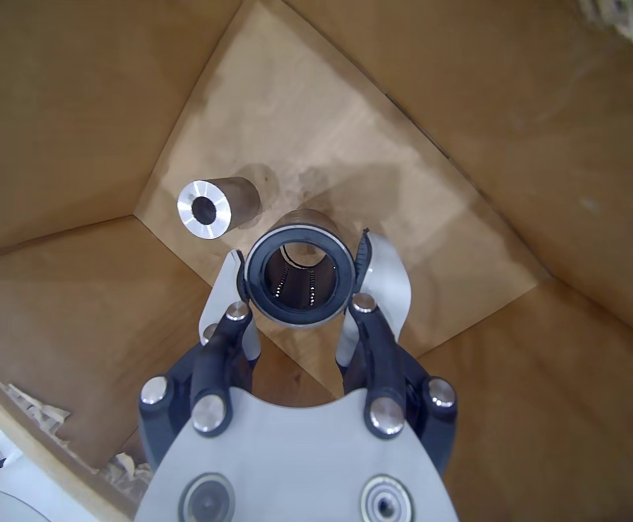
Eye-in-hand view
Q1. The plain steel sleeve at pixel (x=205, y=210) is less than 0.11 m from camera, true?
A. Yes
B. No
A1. B. No

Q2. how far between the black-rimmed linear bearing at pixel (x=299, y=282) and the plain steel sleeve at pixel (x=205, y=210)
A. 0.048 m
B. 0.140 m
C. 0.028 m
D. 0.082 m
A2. D. 0.082 m

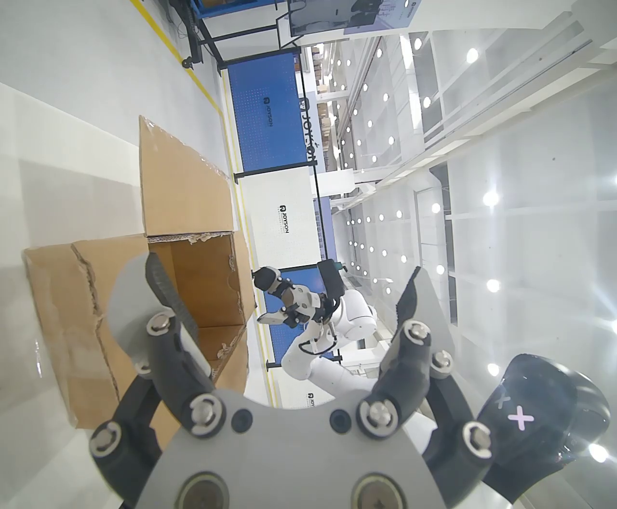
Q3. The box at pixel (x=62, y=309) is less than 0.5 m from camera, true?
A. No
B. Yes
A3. B. Yes

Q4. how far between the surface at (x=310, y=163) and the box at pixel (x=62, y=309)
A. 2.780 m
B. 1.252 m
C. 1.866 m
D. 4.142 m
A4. A. 2.780 m

